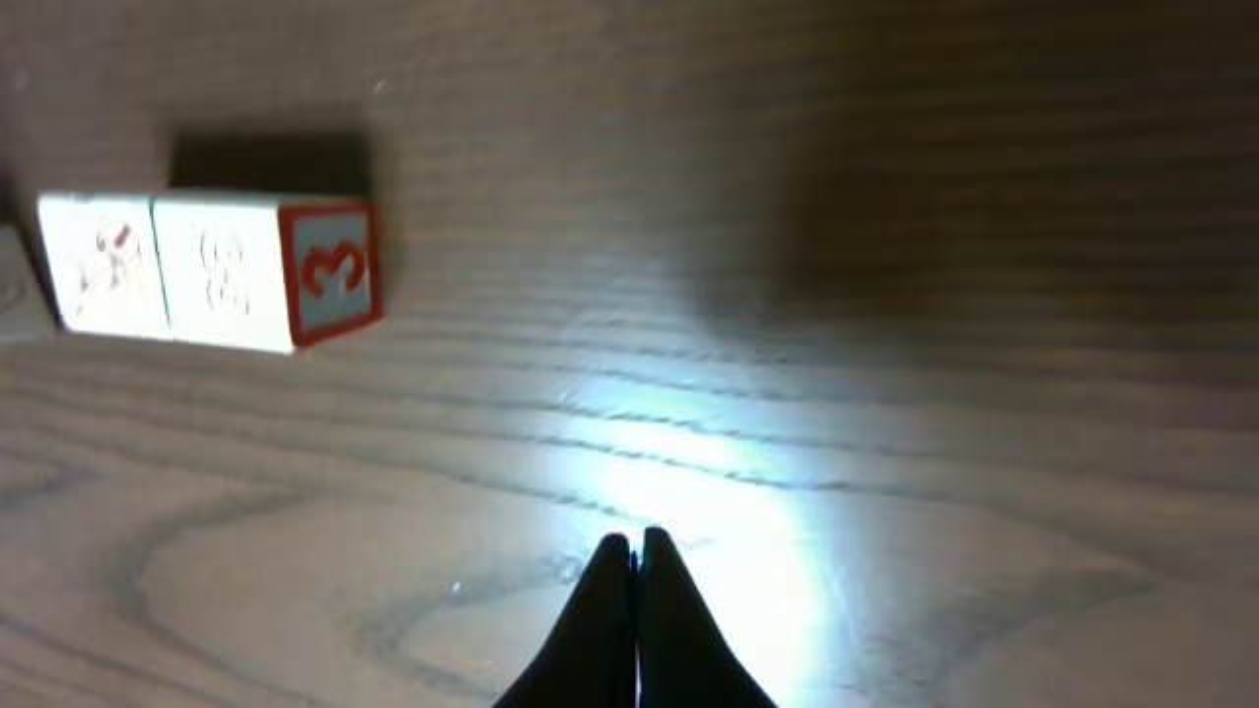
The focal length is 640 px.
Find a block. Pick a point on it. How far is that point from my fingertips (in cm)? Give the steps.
Where the fingertips would meet: at (622, 585), depth: about 9.5 cm
Block: at (99, 225), depth: about 12.9 cm
Forward = object depth - fingertip depth = 12.9 - 9.5 = 3.4 cm
Right of the fingertips: about -10.7 cm
Down from the fingertips: about -6.1 cm
Total distance = sqrt(forward^2 + right^2 + down^2) = sqrt(3.4^2 + (-10.7)^2 + (-6.1)^2) = 12.8 cm
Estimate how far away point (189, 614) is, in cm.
19.8
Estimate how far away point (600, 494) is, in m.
0.15
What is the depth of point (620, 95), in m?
0.12
